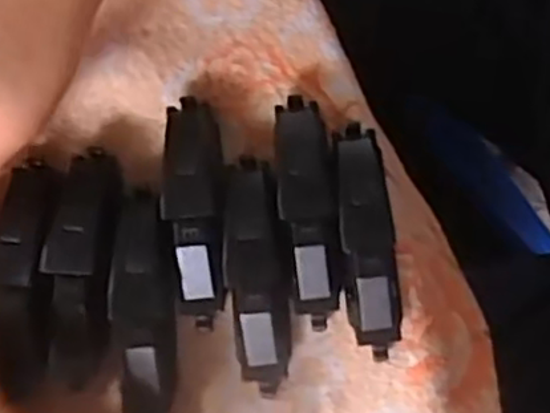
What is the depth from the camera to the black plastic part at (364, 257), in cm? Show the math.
Edges: (356, 123), (377, 361)
Actual span parallel to the image plane ≈ 8.4 cm
Span in the image = sqrt((377 - 356)^2 + (361 - 123)^2) = 239 px
Focal length ≈ 780 px
Distance from the camera = focal length * actual span / span in the image = 780 * 8.4 / 239 = 27.4 cm
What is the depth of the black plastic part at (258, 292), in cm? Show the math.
Edges: (247, 160), (267, 395)
Actual span parallel to the image plane ≈ 8.2 cm
Span in the image = sqrt((267 - 247)^2 + (395 - 160)^2) = 236 px
Distance from the camera = focal length * actual span / span in the image = 780 * 8.2 / 236 = 27.1 cm
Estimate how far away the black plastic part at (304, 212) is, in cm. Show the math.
Edges: (300, 95), (317, 330)
Actual span parallel to the image plane ≈ 8.4 cm
Span in the image = sqrt((317 - 300)^2 + (330 - 95)^2) = 236 px
Distance from the camera = focal length * actual span / span in the image = 780 * 8.4 / 236 = 27.8 cm
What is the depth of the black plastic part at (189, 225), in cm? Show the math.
Edges: (195, 97), (198, 326)
Actual span parallel to the image plane ≈ 8.1 cm
Span in the image = sqrt((198 - 195)^2 + (326 - 97)^2) = 229 px
Distance from the camera = focal length * actual span / span in the image = 780 * 8.1 / 229 = 27.6 cm
